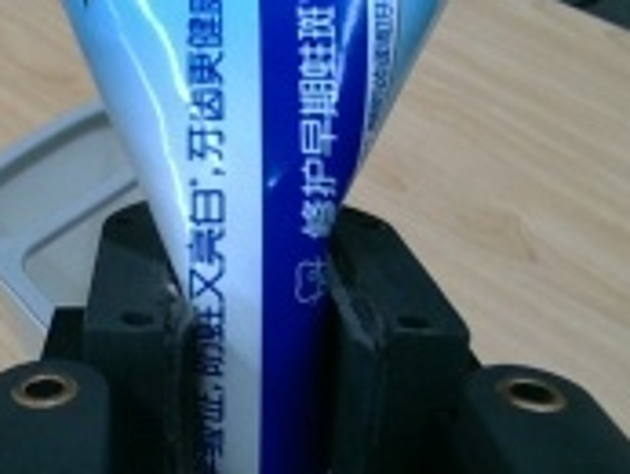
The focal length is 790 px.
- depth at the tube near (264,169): 8.3 centimeters.
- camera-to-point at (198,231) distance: 8.4 centimeters.
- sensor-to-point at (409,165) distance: 40.1 centimeters.
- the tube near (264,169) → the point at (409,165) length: 32.3 centimeters.
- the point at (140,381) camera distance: 7.6 centimeters.
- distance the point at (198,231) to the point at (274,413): 2.2 centimeters.
